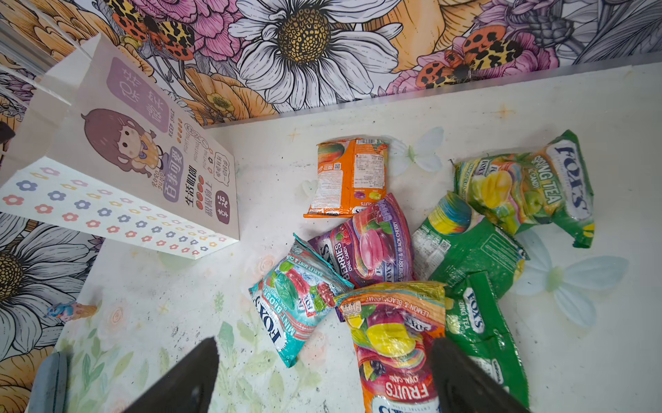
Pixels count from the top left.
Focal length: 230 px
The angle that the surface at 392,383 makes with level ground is 36 deg.
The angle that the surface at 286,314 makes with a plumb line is 72 deg.
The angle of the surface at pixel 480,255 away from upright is 69 deg.
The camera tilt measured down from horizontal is 59 deg.
